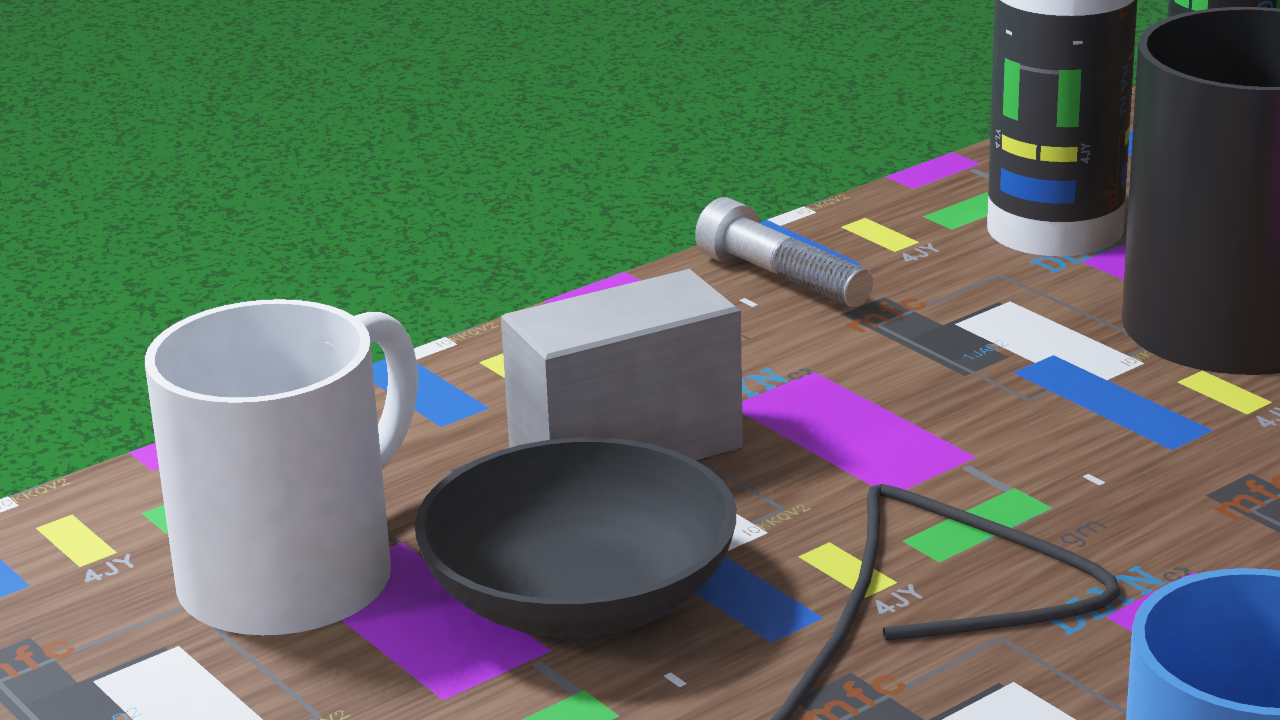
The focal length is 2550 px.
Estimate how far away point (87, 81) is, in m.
3.01
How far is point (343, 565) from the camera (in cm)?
79.5
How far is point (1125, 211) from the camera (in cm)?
105.6
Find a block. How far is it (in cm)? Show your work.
Position in the image: (629, 367)
Edges: (504, 369), (741, 363)
Size in the image = sqrt((741 - 504)^2 + (369 - 363)^2) = 237 px
Real size ≈ 8.1 cm
Depth = focal length * real size / size in the image = 2550 * 8.1 / 237 = 87.2 cm
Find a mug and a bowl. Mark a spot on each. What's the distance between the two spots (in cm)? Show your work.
Mug: pixel (278, 460), depth ≈ 76.8 cm
Bowl: pixel (576, 534), depth ≈ 83.4 cm
Gap across the image ≈ 9.2 cm
Depth gap = 83.4 - 76.8 = 6.6 cm
Distance = sqrt(gap across the image^2 + depth gap^2) = sqrt(9.2^2 + 6.6^2) = 11.3 cm
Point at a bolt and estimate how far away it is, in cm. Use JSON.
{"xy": [778, 253], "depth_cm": 99.2}
